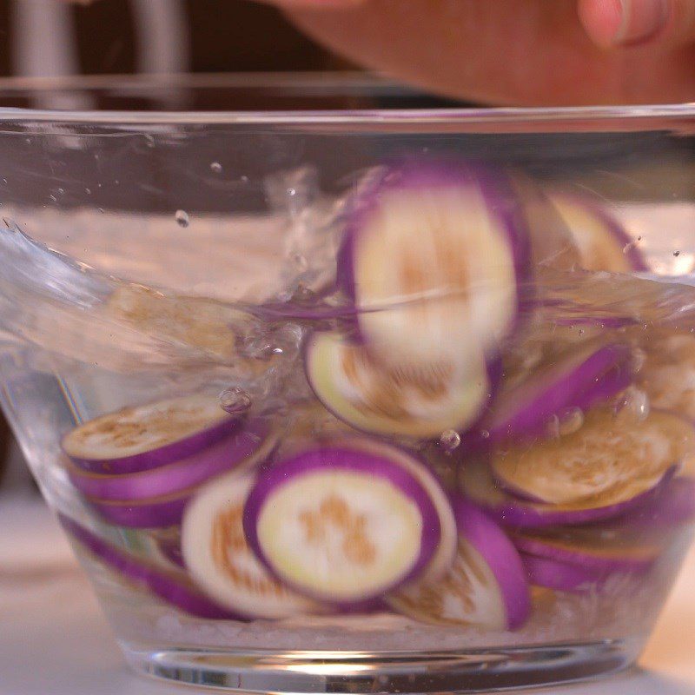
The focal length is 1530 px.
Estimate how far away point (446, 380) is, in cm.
37.3
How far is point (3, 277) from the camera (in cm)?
40.4
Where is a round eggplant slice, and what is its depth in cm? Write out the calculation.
Position in the image: (539, 512)
Opposite edges: (462, 491), (638, 508)
Size in pixels = √((638 − 462)² + (508 − 491)²) = 177 px
Actual size ≈ 4.4 cm
Depth = focal length × actual size / size in pixels = 1530 × 4.4 / 177 = 38.0 cm
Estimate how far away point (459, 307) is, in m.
0.368
